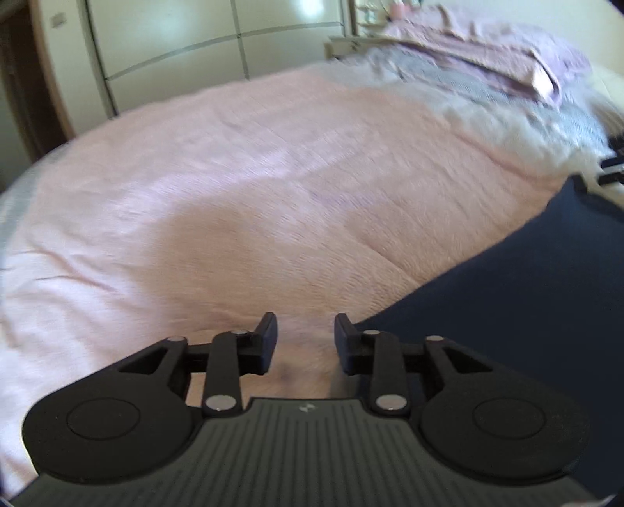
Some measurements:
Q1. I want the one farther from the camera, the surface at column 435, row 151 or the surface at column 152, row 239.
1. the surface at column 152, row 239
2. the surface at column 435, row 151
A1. 2.

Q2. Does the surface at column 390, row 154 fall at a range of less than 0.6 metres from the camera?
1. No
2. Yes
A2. 2.

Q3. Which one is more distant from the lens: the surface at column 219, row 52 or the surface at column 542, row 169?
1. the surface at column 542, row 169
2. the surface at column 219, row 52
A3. 2.

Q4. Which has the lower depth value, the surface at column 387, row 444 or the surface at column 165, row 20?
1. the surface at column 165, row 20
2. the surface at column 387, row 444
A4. 2.

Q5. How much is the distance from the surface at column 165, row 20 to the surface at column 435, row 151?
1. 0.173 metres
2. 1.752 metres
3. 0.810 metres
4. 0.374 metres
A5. 2.

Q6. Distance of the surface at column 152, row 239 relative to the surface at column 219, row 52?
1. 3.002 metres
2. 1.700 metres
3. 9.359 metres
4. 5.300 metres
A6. 2.

